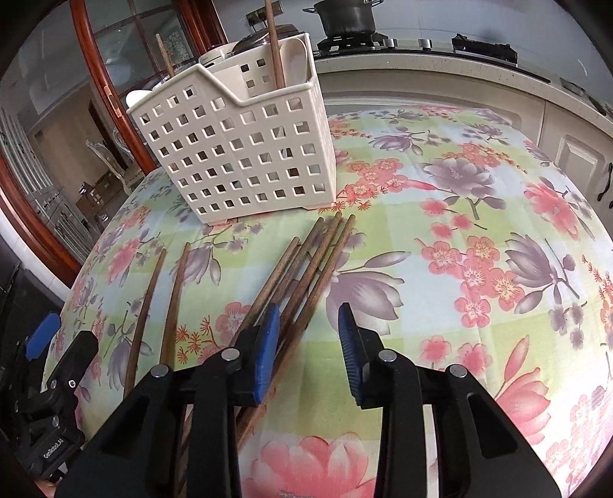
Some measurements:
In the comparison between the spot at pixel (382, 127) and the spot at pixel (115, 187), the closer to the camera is the spot at pixel (382, 127).
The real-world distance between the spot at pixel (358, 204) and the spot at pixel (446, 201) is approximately 8.0 centimeters.
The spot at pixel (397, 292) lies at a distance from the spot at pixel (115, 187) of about 551.6 centimeters.
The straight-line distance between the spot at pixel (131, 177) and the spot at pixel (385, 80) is 246.6 centimeters.
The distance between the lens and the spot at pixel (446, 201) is 17.7 centimeters.
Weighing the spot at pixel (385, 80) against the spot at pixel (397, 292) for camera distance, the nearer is the spot at pixel (397, 292).
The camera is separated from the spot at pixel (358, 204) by 20.0 centimeters.
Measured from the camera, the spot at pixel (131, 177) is 184.2 centimeters away.
